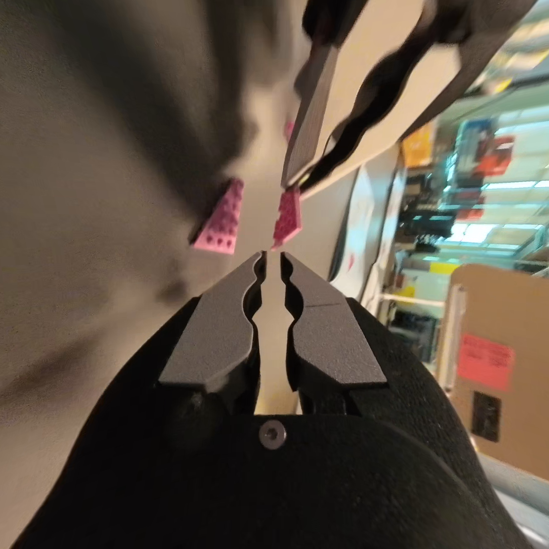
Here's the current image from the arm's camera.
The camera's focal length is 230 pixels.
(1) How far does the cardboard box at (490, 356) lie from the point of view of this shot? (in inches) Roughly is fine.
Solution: 16 in
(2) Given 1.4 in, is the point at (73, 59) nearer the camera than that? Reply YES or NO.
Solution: NO
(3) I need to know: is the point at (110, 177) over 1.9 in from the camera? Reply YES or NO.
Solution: YES
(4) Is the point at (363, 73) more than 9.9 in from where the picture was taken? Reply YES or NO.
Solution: NO
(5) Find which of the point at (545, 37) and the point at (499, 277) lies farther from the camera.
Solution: the point at (499, 277)
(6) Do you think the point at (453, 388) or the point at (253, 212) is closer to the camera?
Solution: the point at (253, 212)
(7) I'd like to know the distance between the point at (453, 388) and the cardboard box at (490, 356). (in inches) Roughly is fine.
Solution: 4 in
